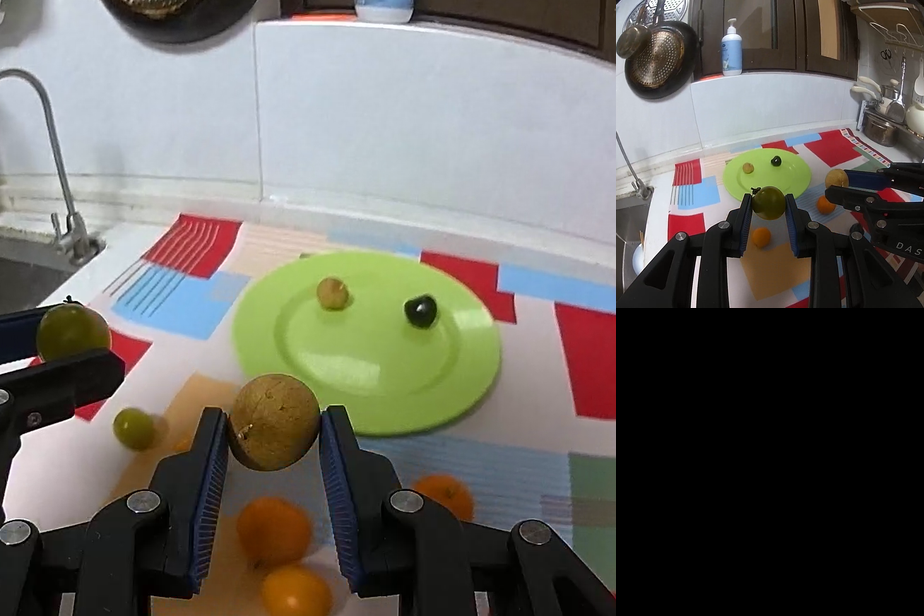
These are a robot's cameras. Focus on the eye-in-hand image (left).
Question: Is the small green fruit @ (134, 428) more than 650 mm from where the picture was taken?
[A] Yes
[B] No
Answer: [B] No

Question: Is the point at (382, 98) less than 300 mm out from the lens?
[A] No
[B] Yes
Answer: [A] No

Question: Determine whether the small yellowish fruit @ (333, 294) is located at a distance greater than 200 mm from the camera.
[A] No
[B] Yes
Answer: [B] Yes

